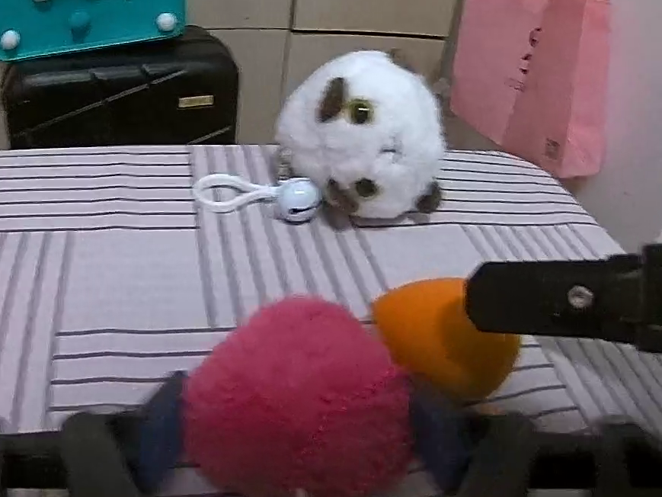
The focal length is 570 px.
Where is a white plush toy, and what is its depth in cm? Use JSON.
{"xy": [359, 126], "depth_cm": 22.1}
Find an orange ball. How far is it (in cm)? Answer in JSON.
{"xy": [427, 332], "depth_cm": 17.1}
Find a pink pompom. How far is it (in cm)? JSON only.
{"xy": [295, 412], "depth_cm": 13.6}
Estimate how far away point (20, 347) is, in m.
0.18
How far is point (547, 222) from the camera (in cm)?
28.9
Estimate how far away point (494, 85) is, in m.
0.85
